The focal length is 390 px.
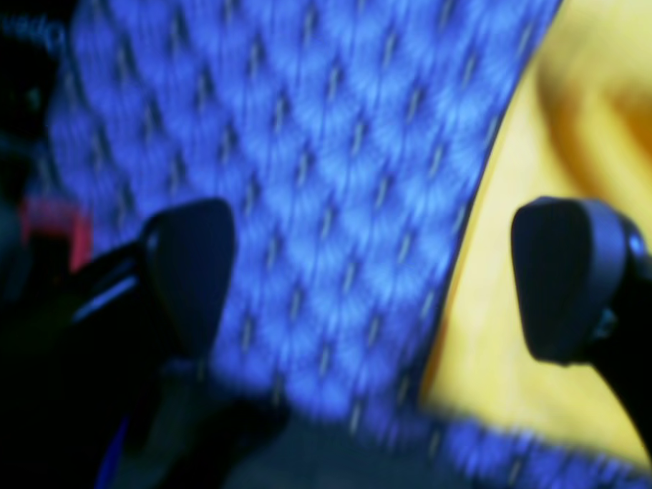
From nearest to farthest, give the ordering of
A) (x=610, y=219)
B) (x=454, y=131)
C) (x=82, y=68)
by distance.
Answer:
1. (x=610, y=219)
2. (x=454, y=131)
3. (x=82, y=68)

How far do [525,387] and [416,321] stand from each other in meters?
0.059

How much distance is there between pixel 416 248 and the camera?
178 mm

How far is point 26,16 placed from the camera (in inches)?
8.39

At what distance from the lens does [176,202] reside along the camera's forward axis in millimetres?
197

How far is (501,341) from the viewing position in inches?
6.71

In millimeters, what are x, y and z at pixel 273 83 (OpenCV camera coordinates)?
(-24, -75, 188)

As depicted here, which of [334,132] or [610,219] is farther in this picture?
[334,132]

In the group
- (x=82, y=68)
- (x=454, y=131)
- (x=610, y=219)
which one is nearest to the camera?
(x=610, y=219)

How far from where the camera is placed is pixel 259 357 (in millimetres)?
192

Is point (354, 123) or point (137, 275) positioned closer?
point (137, 275)

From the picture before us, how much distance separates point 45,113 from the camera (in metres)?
0.210

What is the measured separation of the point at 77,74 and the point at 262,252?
12.6 centimetres

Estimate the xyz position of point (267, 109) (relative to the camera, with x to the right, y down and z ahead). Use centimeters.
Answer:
(-2.7, -6.4, 18.9)

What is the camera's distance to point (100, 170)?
204mm

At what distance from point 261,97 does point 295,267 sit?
0.268ft

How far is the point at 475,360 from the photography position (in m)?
0.173

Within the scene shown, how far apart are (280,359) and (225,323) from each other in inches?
1.26

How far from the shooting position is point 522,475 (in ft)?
0.555

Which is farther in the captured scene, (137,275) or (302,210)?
(302,210)

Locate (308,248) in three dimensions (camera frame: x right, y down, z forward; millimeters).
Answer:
(-8, 2, 187)

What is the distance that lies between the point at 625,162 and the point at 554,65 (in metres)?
0.053

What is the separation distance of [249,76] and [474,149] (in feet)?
0.362
